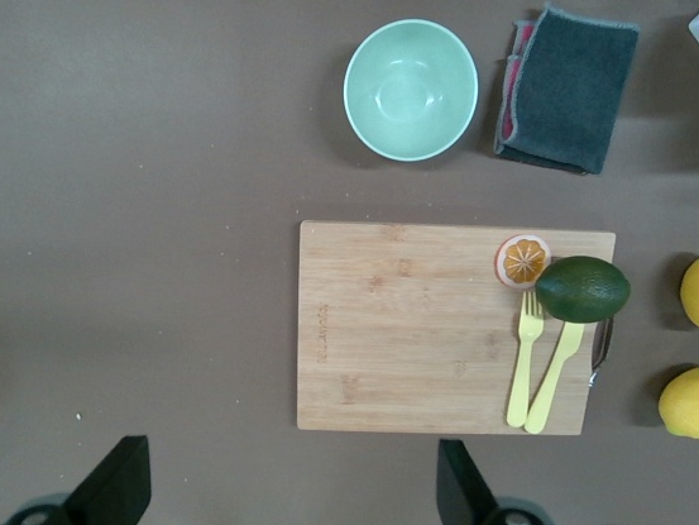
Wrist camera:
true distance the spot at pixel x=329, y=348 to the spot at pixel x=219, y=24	14 in
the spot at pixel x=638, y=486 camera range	24 in
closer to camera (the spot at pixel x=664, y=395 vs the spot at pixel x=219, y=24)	the spot at pixel x=219, y=24
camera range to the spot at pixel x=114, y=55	19 in
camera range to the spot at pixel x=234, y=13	19 in
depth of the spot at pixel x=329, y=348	21 in
